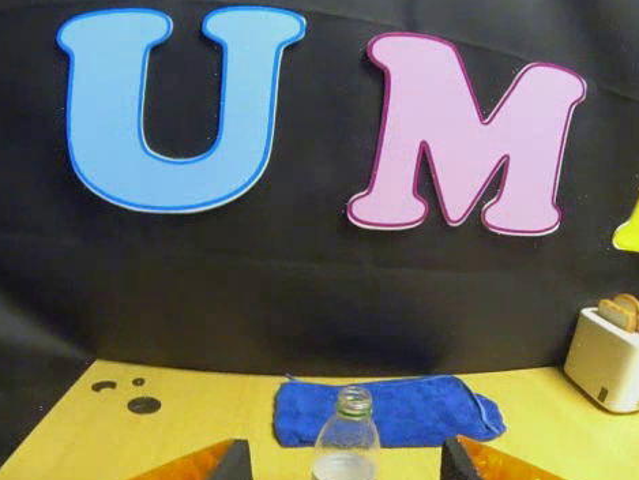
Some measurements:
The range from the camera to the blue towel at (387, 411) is 62.4 cm.
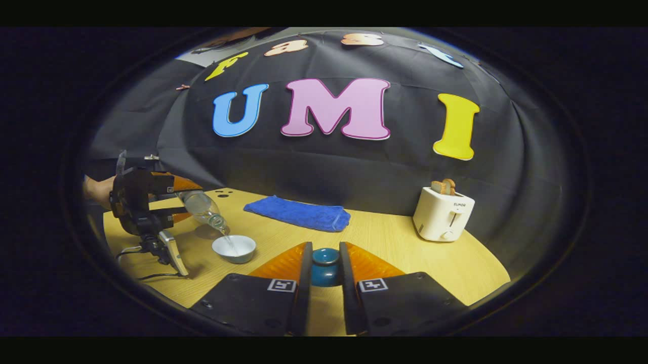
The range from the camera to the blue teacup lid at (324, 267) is 11.3 cm.
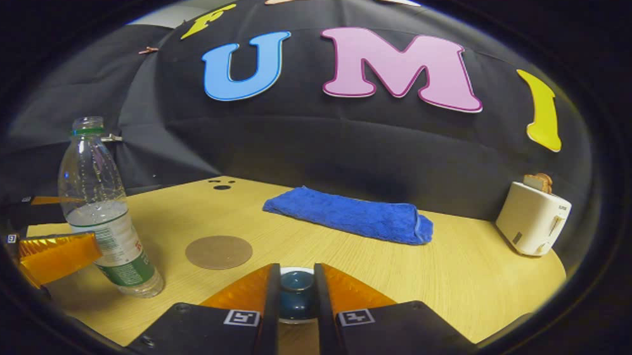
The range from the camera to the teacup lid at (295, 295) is 10.1 cm.
